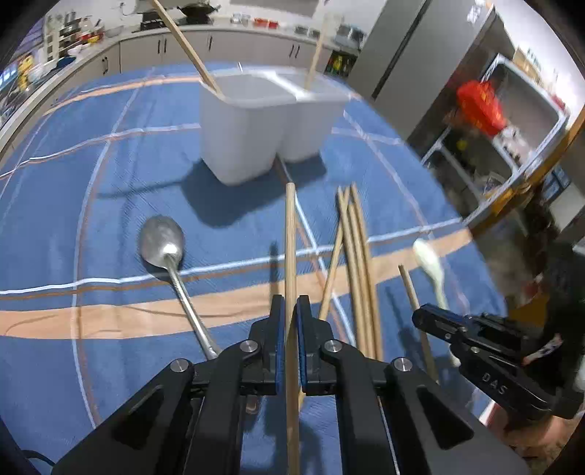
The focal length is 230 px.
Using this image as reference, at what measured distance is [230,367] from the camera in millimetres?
66

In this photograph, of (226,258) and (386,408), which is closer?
(386,408)

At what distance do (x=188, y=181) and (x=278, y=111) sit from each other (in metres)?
0.11

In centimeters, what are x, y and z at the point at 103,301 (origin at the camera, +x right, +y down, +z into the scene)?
(-14.1, 4.3, 12.1)

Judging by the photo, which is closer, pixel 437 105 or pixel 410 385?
pixel 410 385

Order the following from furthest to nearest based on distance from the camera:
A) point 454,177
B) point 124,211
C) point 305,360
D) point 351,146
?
point 454,177 > point 351,146 > point 124,211 > point 305,360

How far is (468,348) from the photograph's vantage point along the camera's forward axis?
3.97 inches

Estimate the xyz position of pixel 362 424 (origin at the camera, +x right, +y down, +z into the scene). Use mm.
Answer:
(19, 47, 42)

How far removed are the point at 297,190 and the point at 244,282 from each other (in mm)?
114

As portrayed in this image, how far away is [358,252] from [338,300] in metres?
0.05

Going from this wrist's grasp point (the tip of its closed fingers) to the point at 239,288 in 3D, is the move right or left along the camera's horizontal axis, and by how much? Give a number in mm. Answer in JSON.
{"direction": "left", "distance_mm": 38}

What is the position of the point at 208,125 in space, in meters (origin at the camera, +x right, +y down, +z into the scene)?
(-0.071, -0.101, 0.163)

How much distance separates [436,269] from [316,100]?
22.7cm

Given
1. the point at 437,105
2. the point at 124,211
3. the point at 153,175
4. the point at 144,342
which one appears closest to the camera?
the point at 144,342

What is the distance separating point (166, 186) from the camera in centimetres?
18.7

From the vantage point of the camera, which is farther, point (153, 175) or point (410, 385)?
point (153, 175)

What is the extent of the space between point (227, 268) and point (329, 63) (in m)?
2.50

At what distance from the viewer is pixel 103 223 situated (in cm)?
14.8

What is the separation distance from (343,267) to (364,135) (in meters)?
0.28

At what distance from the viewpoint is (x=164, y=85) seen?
0.959 ft

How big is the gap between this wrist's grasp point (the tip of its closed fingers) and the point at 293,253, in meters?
0.03

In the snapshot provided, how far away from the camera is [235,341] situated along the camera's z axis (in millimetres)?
142

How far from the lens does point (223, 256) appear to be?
17.2cm

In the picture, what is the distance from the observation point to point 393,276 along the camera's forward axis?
0.21m

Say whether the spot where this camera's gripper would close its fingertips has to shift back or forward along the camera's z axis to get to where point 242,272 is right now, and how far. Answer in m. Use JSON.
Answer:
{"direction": "forward", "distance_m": 0.039}

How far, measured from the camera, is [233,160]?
0.609 feet

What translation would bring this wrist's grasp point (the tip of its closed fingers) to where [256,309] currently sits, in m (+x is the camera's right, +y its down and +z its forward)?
(-0.025, 0.013, 0.028)
